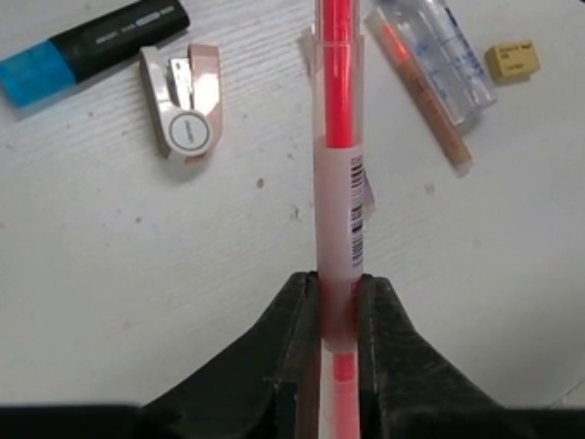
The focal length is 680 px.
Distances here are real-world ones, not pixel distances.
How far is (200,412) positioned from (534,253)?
15.55 inches

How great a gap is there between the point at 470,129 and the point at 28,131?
26.4cm

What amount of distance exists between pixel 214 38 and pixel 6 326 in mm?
192

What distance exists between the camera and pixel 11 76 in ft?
1.162

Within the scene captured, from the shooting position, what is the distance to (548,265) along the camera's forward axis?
43.4cm

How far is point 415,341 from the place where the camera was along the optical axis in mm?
100

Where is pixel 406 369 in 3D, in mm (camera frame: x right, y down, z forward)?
(15, 20, 89)

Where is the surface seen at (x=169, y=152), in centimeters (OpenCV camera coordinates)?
(-6.4, -3.5, 36.3)

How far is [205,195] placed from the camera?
0.385 meters

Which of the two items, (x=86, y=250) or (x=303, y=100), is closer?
(x=86, y=250)

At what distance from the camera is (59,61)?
361 mm

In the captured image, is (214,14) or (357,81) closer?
(357,81)

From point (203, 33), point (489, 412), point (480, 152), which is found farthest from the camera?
point (480, 152)

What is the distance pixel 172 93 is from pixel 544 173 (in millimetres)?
251

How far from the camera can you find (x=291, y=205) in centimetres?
39.7

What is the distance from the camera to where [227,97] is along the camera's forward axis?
0.398m

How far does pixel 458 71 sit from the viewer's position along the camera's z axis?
0.413 metres

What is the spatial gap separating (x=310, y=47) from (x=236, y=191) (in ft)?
0.339

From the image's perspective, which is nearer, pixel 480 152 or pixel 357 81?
pixel 357 81

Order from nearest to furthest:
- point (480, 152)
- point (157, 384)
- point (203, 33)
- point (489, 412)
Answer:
point (489, 412)
point (157, 384)
point (203, 33)
point (480, 152)

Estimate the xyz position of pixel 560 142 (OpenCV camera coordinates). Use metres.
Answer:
(0.187, -0.054, 0.453)

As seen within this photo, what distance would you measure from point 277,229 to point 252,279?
0.106 ft

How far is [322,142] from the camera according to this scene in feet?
0.423
